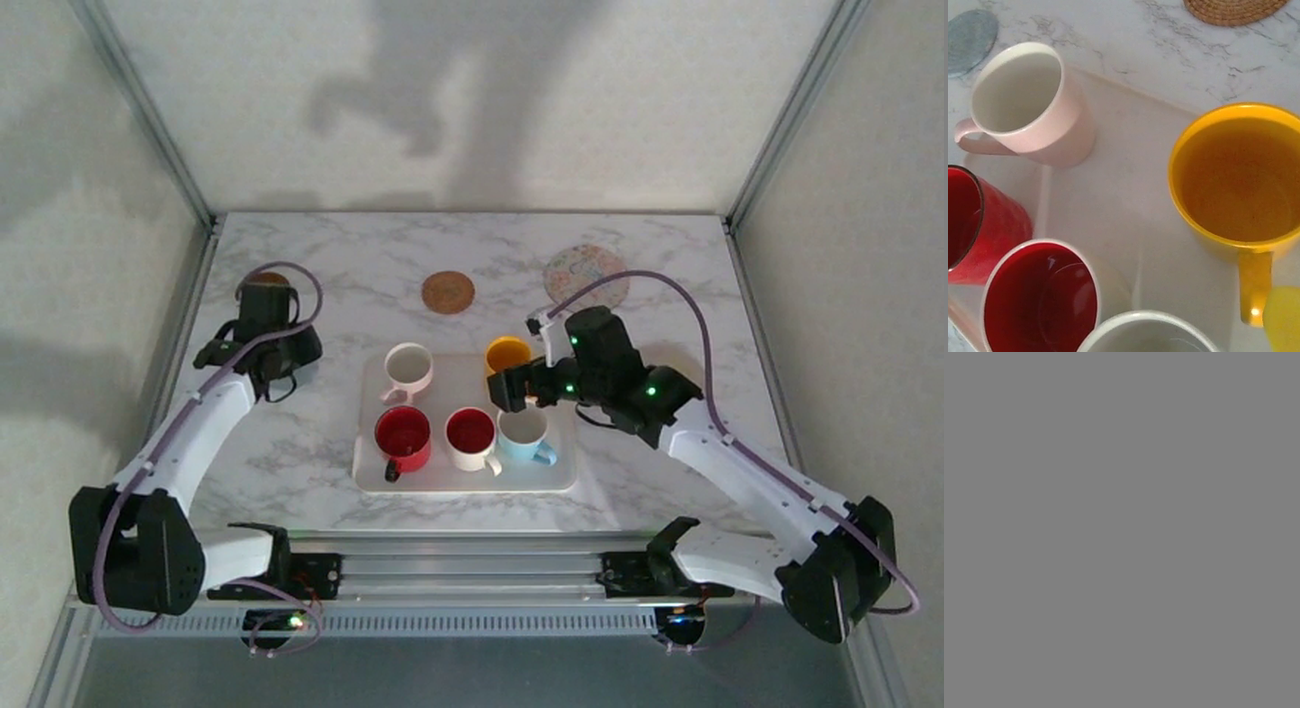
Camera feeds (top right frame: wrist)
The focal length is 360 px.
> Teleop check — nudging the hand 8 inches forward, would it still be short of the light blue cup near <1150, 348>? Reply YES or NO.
NO
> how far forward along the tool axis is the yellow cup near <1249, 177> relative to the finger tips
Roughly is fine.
17 centimeters.
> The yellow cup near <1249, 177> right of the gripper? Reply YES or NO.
YES
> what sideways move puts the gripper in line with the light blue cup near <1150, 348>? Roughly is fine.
4 centimeters right, approximately.
